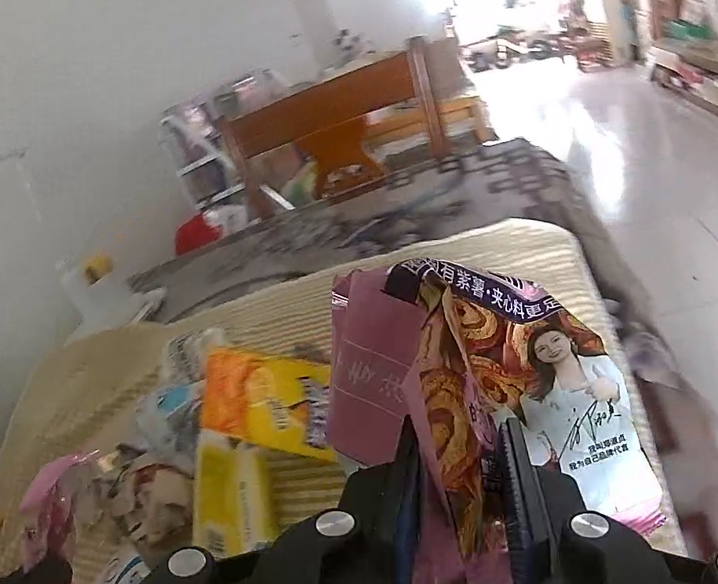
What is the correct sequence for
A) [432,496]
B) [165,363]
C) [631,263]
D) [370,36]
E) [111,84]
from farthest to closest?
[370,36] → [631,263] → [111,84] → [165,363] → [432,496]

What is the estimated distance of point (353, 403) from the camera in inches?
5.04

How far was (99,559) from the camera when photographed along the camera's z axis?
33.4 cm

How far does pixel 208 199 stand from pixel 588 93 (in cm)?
344.4

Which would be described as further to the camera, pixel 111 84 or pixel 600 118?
pixel 600 118

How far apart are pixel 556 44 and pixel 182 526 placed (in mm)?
5432

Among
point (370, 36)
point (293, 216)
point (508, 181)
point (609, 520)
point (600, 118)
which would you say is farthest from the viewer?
point (370, 36)

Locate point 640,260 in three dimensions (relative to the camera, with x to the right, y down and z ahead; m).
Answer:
(1.008, -0.123, 1.527)

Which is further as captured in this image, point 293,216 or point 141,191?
point 141,191

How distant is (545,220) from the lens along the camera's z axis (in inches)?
18.93

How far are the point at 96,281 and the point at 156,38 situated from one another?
104.3cm

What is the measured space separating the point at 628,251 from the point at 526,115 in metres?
2.23

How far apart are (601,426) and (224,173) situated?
1.33m

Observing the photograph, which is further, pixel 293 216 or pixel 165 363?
pixel 293 216

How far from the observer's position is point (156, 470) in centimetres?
31.0

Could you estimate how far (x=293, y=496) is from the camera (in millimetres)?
313

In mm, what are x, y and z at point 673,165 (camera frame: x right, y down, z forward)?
(1555, -676, 2001)

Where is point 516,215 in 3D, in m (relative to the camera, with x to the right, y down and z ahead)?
(0.175, -0.087, 0.516)

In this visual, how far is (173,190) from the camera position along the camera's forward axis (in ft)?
4.32

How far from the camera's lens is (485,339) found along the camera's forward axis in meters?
0.12

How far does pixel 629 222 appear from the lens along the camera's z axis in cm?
175.2

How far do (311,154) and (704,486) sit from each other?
2.704ft

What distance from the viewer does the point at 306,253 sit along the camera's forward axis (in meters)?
0.67
